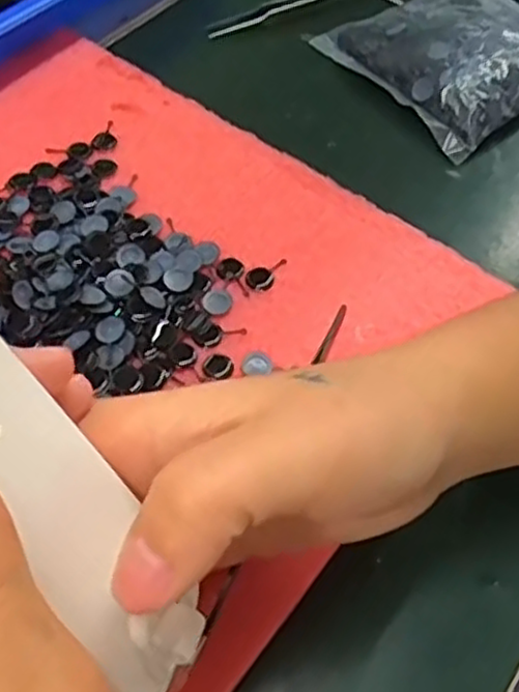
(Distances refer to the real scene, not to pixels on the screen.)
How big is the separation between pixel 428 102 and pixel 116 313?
179 millimetres

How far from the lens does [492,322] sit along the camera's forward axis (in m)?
0.206

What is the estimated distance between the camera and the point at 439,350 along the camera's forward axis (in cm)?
19.3

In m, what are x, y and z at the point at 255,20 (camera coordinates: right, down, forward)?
(-0.002, -0.169, 0.381)

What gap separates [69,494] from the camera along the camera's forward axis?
148mm

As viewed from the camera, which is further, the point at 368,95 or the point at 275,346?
the point at 368,95

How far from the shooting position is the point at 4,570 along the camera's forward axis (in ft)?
0.375

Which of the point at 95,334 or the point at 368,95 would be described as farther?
the point at 368,95

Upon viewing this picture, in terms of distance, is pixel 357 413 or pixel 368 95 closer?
pixel 357 413

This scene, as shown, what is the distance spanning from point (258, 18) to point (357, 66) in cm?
6.3

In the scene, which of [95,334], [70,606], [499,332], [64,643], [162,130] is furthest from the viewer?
[162,130]

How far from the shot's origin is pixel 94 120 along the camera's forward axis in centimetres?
32.9

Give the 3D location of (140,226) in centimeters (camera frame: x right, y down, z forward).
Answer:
(-4.7, -4.7, 29.2)

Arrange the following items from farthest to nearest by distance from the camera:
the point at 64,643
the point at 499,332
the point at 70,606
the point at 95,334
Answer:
the point at 95,334 → the point at 499,332 → the point at 70,606 → the point at 64,643

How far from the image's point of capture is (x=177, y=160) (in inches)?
12.62

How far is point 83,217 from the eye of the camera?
11.52 inches

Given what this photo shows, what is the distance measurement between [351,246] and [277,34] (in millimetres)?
158

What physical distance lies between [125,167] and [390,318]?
130 millimetres

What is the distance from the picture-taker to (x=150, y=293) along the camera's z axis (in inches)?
10.83

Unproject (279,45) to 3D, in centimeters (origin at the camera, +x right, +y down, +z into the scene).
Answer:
(1.0, -15.8, 38.7)

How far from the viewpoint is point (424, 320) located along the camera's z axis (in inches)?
10.95

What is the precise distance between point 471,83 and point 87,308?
20.6cm

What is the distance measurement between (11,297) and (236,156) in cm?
11.5
